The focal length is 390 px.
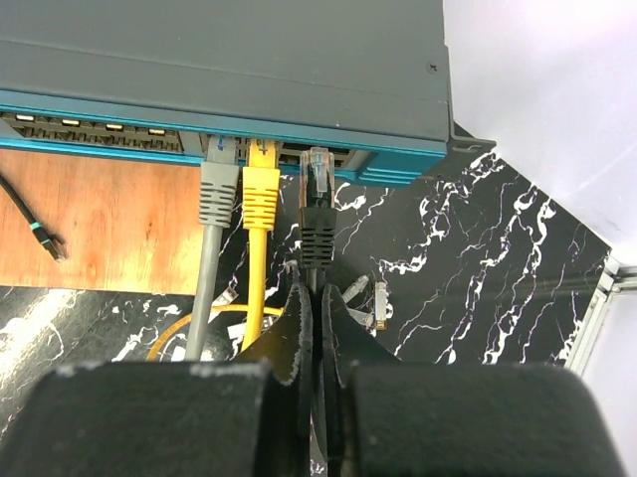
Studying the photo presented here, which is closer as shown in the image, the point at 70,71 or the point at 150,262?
the point at 70,71

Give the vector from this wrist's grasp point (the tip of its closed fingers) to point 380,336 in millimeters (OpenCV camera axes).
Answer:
(71, 92, 315)

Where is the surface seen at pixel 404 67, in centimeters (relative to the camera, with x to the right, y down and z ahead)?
(3.1, -6.6, 14.6)

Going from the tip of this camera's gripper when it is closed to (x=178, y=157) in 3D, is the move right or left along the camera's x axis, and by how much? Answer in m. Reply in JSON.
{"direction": "left", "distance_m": 0.057}

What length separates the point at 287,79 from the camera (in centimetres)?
13.5

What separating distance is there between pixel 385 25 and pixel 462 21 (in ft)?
1.091

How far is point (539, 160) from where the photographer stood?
1.689ft

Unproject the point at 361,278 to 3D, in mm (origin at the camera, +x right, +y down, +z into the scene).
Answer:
(47, 43, 470)

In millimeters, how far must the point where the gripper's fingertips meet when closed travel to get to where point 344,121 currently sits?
64

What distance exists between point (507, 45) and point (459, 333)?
0.334m

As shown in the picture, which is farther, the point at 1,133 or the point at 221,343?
the point at 221,343

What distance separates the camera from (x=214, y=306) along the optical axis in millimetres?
417

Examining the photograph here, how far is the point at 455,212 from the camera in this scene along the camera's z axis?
20.39 inches

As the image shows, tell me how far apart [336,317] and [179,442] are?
0.078 metres

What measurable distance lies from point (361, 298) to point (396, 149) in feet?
1.121

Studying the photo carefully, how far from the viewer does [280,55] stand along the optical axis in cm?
13.7

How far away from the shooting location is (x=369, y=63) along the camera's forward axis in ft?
0.470

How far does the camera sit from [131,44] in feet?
0.415

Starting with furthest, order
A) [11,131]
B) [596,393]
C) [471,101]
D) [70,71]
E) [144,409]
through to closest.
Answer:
1. [596,393]
2. [471,101]
3. [11,131]
4. [70,71]
5. [144,409]

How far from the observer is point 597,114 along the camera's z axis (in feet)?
1.364

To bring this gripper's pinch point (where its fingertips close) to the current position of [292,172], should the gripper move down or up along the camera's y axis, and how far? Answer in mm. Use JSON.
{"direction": "up", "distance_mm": 50}

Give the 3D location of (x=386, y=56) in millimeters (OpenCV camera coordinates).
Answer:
(24, -70, 145)

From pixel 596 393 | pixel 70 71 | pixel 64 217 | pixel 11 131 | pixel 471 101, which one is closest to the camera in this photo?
pixel 70 71

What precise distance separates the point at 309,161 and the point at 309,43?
1.71 inches

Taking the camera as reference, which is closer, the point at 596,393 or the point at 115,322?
the point at 115,322

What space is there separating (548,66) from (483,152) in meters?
0.338

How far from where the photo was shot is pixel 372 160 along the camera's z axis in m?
0.151
